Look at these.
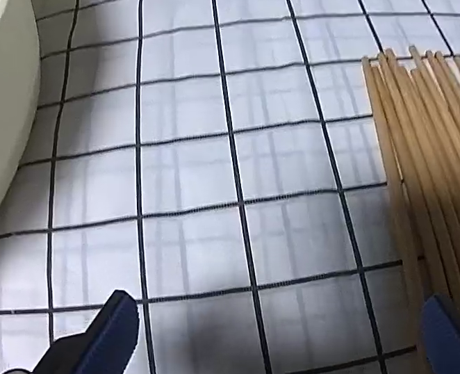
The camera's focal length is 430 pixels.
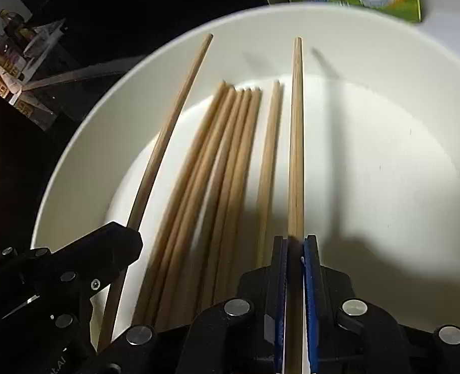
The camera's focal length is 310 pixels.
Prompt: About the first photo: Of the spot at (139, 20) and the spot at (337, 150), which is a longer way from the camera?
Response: The spot at (139, 20)

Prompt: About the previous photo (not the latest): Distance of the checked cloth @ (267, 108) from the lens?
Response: 216 mm

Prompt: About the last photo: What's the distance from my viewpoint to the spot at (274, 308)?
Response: 81 mm

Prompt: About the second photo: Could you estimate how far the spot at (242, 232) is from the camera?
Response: 180 mm

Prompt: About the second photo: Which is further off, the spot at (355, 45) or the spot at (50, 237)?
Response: The spot at (50, 237)

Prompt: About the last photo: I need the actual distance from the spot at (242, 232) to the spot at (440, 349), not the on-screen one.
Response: 134 mm

